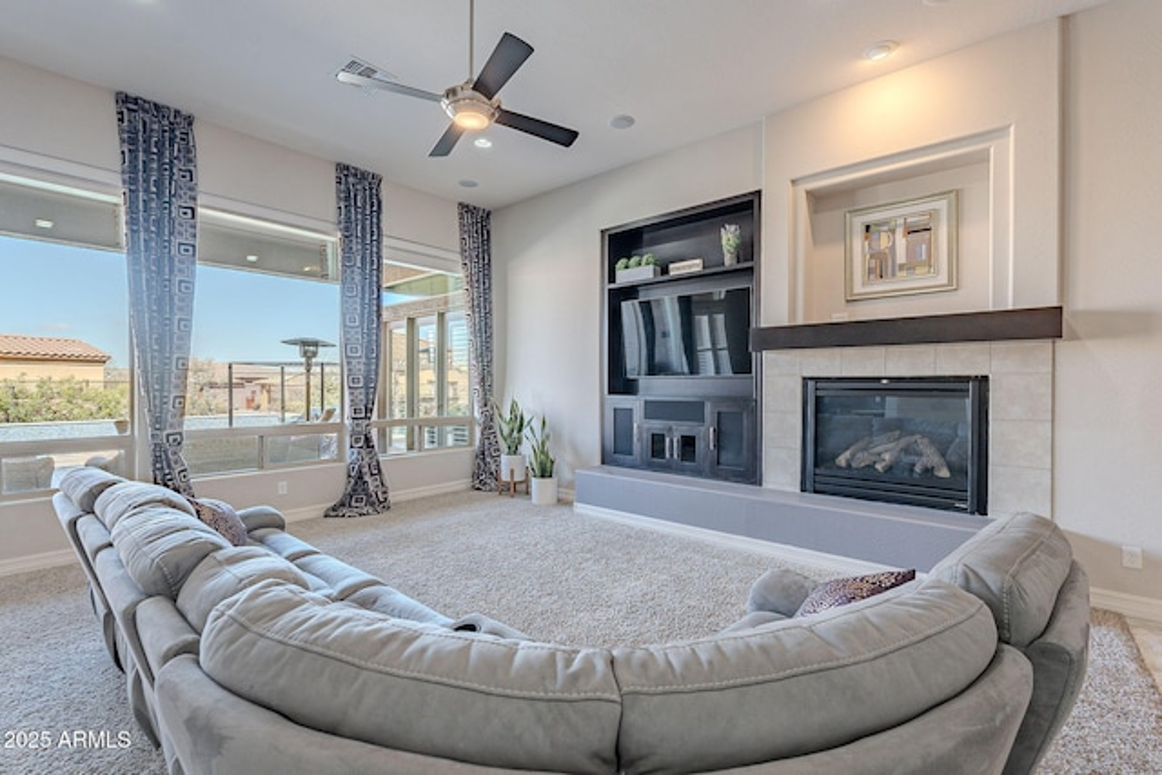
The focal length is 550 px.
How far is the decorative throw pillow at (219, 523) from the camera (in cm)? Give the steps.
Edge pixels: (188, 498), (248, 543)
Actual span ≈ 31.6 cm
Span in the image = √((248 - 188)² + (543 - 498)²) = 75 px
Distance = focal length · actual span / span in the image = 550 · 31.6 / 75 = 231.7 cm
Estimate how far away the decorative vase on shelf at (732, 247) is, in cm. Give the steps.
Edge pixels: (730, 223), (730, 266)
Actual span ≈ 35.4 cm
Span in the image = 266 - 223 = 43 px
Distance = focal length · actual span / span in the image = 550 · 35.4 / 43 = 452.8 cm
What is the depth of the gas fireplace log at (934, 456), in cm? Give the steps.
Edge pixels: (918, 434), (918, 475)
Actual span ≈ 26.8 cm
Span in the image = 475 - 434 = 41 px
Distance = focal length · actual span / span in the image = 550 · 26.8 / 41 = 359.5 cm
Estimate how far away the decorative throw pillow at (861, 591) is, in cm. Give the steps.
Edge pixels: (800, 606), (916, 572)
Actual span ≈ 31.0 cm
Span in the image = √((916 - 800)² + (606 - 572)²) = 121 px
Distance = focal length · actual span / span in the image = 550 · 31.0 / 121 = 140.9 cm
